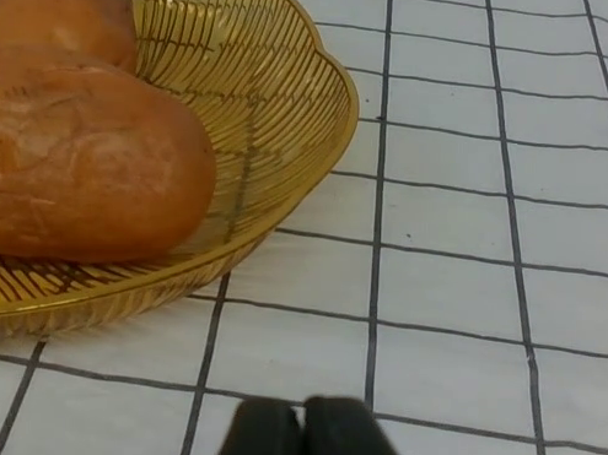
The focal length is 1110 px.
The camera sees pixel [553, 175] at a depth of 43.2 cm.
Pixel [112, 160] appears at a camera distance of 31.6 cm.
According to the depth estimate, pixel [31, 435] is 29.9 cm from the camera.
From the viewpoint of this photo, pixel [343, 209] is 39.9 cm away.
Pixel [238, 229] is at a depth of 36.2 cm.
